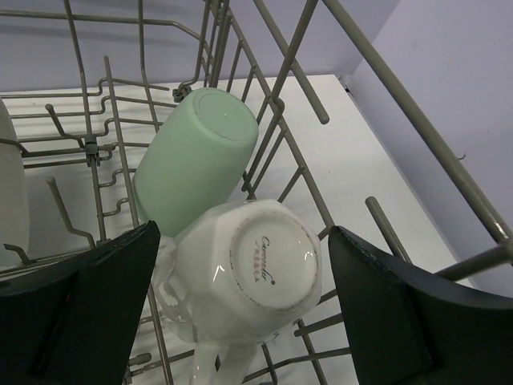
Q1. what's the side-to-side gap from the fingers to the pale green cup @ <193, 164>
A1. Compared with the fingertips, the pale green cup @ <193, 164> sits off to the side by 3.3 centimeters to the left.

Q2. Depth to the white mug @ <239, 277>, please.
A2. Seen from the camera, the white mug @ <239, 277> lies at a depth of 13.5 centimeters.

